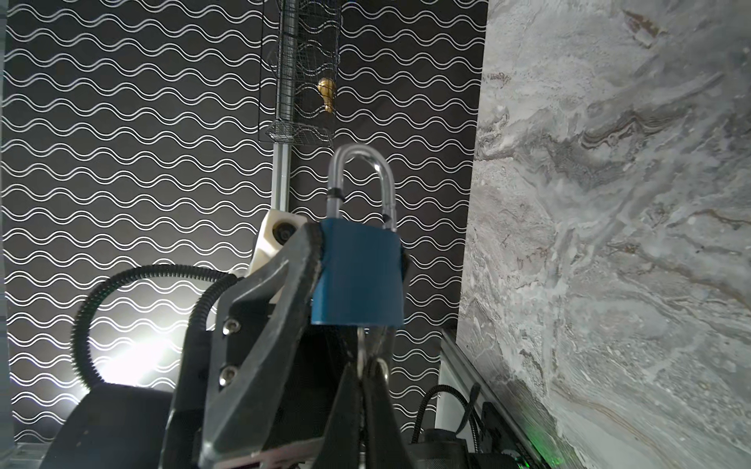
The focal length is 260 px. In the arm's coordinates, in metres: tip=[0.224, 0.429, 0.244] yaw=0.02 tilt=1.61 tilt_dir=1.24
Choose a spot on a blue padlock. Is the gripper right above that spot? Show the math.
Blue padlock: at (358, 295)
Where the gripper would land: (359, 377)
Offset right in the image ≈ 0.029 m
Offset up in the image ≈ -0.001 m
Image right, in the arm's axes = (cos(yaw), sin(yaw)) = (cos(0.02), sin(0.02)) = (1.000, 0.020)
Image up, in the arm's axes = (-sin(yaw), cos(yaw)) = (-0.020, 1.000)
Move = offset right · image right + offset up · image up = 0.029 · (1.000, 0.020) + (-0.001) · (-0.020, 1.000) = (0.029, 0.000) m
New position = tip + move = (0.224, 0.429) + (0.029, 0.000) = (0.253, 0.429) m
Distance to move = √(0.029² + 0.000²) = 0.029 m
Lined up (within 0.02 m)? 0.029 ≥ 0.02, so no
